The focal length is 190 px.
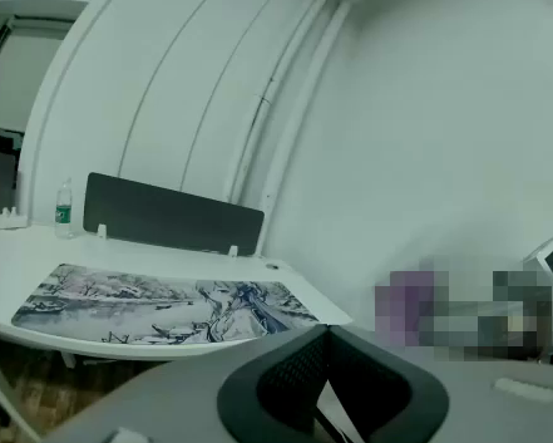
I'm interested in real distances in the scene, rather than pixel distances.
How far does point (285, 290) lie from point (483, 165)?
0.843m

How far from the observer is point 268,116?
0.999 metres

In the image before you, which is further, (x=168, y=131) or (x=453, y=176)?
(x=168, y=131)

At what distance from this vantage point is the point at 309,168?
1.070 metres

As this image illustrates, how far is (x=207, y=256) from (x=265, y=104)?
2.610 feet

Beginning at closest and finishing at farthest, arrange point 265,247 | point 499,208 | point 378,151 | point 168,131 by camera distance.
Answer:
point 499,208 → point 378,151 → point 168,131 → point 265,247

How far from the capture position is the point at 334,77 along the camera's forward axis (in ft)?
3.429

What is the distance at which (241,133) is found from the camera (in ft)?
2.948

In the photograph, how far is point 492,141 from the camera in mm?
334

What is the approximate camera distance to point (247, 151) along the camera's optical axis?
944 millimetres

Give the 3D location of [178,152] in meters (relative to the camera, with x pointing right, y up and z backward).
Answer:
(-0.475, 0.327, -0.882)

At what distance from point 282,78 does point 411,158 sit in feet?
2.670

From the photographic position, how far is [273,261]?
104.1cm

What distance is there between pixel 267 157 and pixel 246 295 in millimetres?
741

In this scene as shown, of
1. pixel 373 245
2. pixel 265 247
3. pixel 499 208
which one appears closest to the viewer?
pixel 499 208

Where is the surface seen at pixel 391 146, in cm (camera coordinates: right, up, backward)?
(46.3, 32.8, -66.7)

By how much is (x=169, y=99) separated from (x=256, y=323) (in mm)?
1010

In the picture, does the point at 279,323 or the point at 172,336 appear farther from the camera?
the point at 279,323

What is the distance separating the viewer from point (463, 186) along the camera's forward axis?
1.341 feet

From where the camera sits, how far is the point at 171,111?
0.820 metres

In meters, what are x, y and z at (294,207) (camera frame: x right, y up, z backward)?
(0.102, 0.083, -1.124)

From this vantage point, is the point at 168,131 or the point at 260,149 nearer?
the point at 168,131

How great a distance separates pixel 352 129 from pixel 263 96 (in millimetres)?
486
